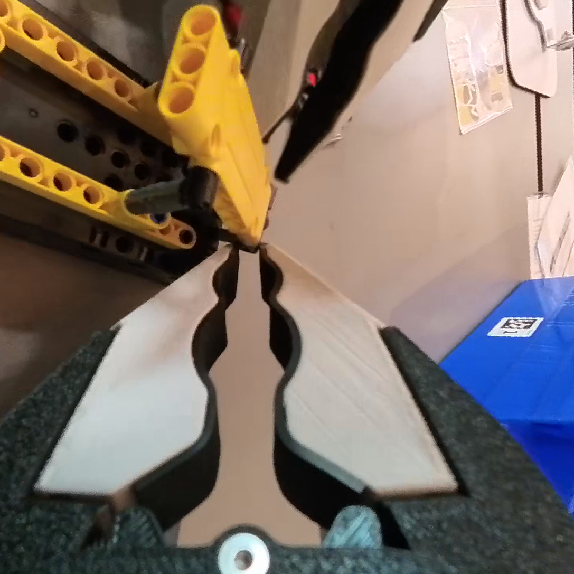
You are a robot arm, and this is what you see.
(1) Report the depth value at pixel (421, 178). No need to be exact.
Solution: 32 cm
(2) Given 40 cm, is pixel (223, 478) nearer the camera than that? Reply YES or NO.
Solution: YES
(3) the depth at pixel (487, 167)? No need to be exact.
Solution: 40 cm
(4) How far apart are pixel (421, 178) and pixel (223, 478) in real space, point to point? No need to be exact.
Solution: 24 cm
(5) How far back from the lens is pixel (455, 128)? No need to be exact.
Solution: 35 cm
